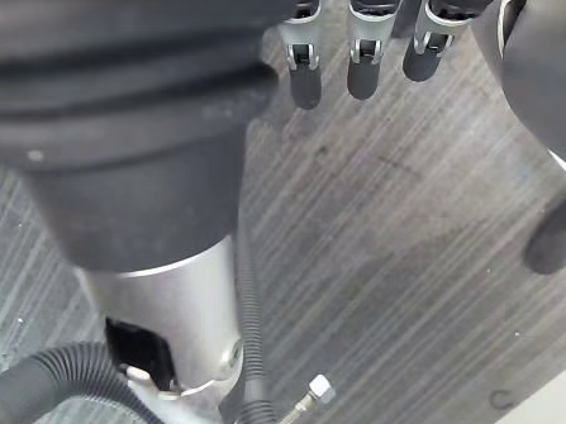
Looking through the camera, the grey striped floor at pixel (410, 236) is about 0.635 metres away.
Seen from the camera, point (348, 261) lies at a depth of 0.673 metres.
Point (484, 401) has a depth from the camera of 0.695 metres.
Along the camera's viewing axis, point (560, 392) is 0.639 metres out.
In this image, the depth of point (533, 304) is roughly 0.623 metres.
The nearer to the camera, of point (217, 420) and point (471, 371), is point (217, 420).
